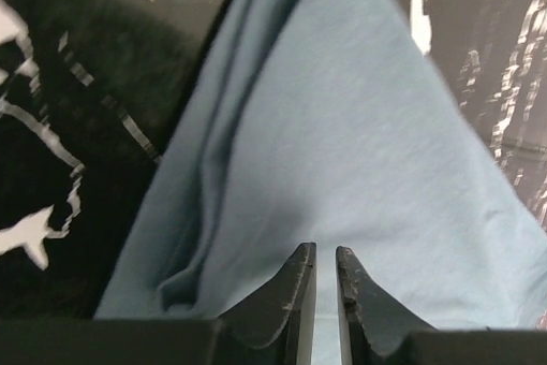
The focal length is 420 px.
In this picture, how far from the camera is the cloth at (x=340, y=131)? Answer in a sentence. I'd say 6.2 in.
What's the lateral misalignment of the cloth at (x=340, y=131) relative to the jaws? Tell me briefly. Should be 0.2 in to the right.
